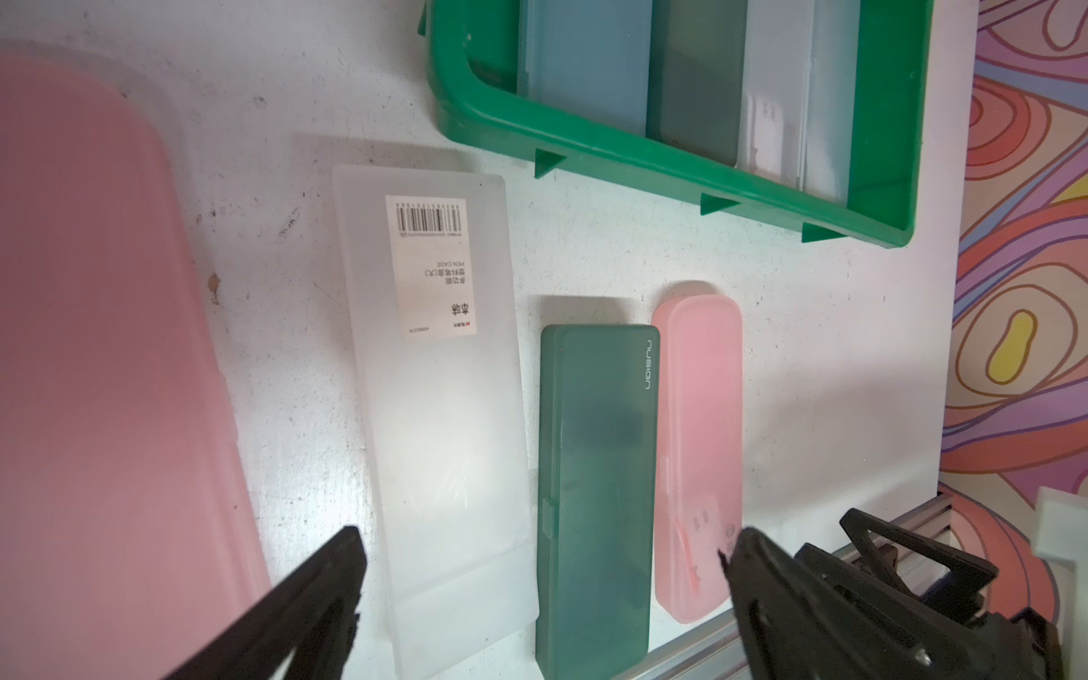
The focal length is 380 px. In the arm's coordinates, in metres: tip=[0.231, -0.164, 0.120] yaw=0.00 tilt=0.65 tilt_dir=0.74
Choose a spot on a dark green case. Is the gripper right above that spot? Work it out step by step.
Dark green case: at (598, 362)
Where the gripper would land: (451, 447)
Error right in the picture: about 0.080 m
Error up in the picture: about 0.031 m
Picture right, in the arm's axes = (cos(yaw), sin(yaw)) = (cos(0.00), sin(0.00)) = (1.000, 0.000)
Picture up, in the arm's axes = (-sin(yaw), cos(yaw)) = (0.000, 1.000)
Move = error right * picture right + error up * picture up = 0.080 * (1.000, 0.000) + 0.031 * (0.000, 1.000) = (0.080, 0.031) m
New position = tip + move = (0.231, -0.164) + (0.080, 0.031) = (0.311, -0.133) m
Distance to move = sqrt(0.080^2 + 0.031^2) = 0.086 m
Lined up (within 0.02 m)? 0.086 >= 0.02, so no
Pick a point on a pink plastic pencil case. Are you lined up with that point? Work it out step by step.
Pink plastic pencil case: at (700, 473)
Where the gripper would land: (451, 447)
Error right in the picture: about 0.176 m
Error up in the picture: about -0.049 m
Picture right, in the arm's axes = (cos(yaw), sin(yaw)) = (cos(0.00), sin(0.00)) = (1.000, 0.000)
Picture up, in the arm's axes = (-sin(yaw), cos(yaw)) = (0.000, 1.000)
Move = error right * picture right + error up * picture up = 0.176 * (1.000, 0.000) + (-0.049) * (0.000, 1.000) = (0.176, -0.049) m
New position = tip + move = (0.231, -0.164) + (0.176, -0.049) = (0.407, -0.213) m
Distance to move = sqrt(0.176^2 + (-0.049)^2) = 0.183 m
Lined up (within 0.02 m)? 0.183 >= 0.02, so no
